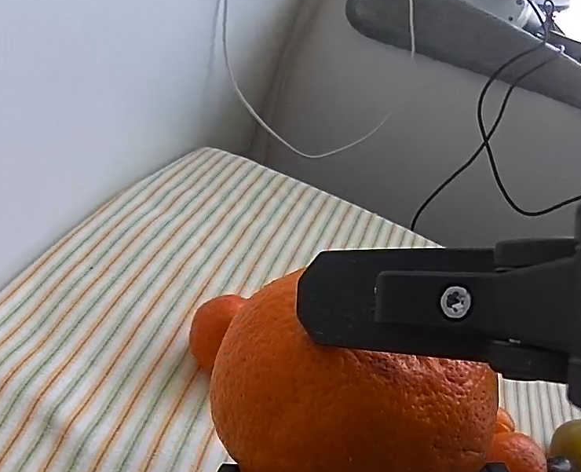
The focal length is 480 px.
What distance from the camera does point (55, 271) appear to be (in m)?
0.239

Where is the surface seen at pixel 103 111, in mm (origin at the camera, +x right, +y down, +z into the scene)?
(-108, -76, 259)

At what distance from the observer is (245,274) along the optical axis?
27.7cm

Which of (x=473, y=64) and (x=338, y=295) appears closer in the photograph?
(x=338, y=295)

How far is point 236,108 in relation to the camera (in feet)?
1.548

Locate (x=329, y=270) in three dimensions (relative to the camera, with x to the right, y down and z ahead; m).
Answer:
(0.008, 0.007, 0.093)

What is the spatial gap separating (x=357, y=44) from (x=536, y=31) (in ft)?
0.674

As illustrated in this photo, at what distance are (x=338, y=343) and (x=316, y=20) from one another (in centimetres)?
48.6

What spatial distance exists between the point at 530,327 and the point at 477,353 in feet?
0.044

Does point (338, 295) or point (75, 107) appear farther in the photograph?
point (75, 107)

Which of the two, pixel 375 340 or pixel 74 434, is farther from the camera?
pixel 74 434

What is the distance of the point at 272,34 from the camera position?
464mm

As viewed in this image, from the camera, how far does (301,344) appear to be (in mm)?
99

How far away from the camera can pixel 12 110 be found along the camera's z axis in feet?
0.611

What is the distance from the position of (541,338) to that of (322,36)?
1.669 ft

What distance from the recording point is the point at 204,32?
0.331 meters

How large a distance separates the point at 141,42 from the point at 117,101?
0.037 m

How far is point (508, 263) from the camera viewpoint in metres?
0.063

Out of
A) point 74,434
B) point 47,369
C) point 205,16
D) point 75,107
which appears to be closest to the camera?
point 74,434

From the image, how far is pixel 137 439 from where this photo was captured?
0.171 metres

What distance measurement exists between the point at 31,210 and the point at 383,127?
1.272 feet

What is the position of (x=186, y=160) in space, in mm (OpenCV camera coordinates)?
(-81, -61, 371)

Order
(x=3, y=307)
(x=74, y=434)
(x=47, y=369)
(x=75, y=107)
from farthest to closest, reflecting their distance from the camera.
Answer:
(x=75, y=107) → (x=3, y=307) → (x=47, y=369) → (x=74, y=434)
